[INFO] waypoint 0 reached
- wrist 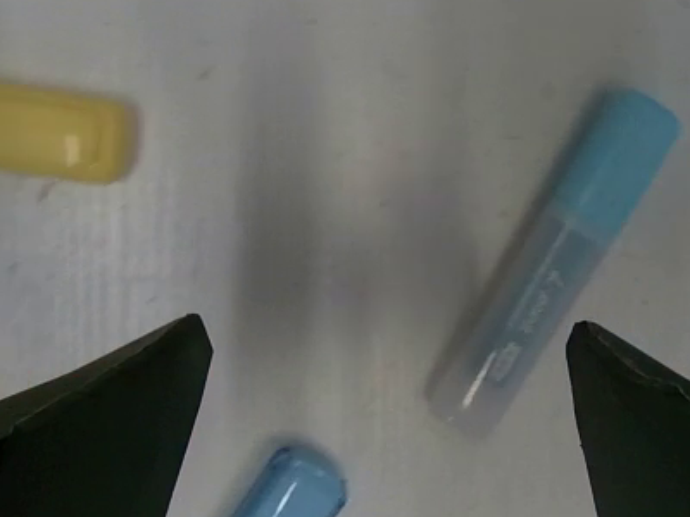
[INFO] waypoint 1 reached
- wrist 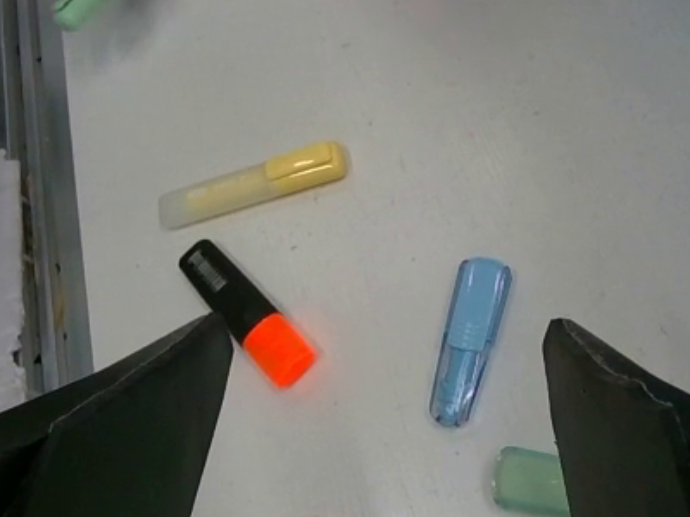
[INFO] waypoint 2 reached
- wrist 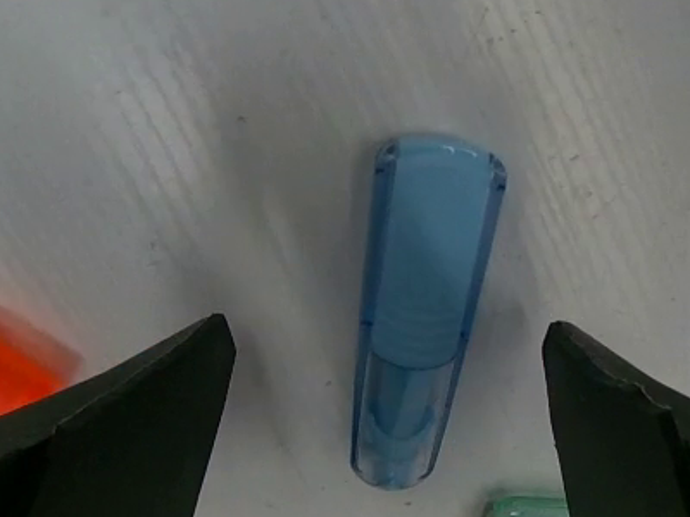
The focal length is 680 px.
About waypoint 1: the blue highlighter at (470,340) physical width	2.5cm
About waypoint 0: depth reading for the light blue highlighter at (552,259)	21.8cm
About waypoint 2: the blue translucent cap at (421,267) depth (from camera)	14.2cm
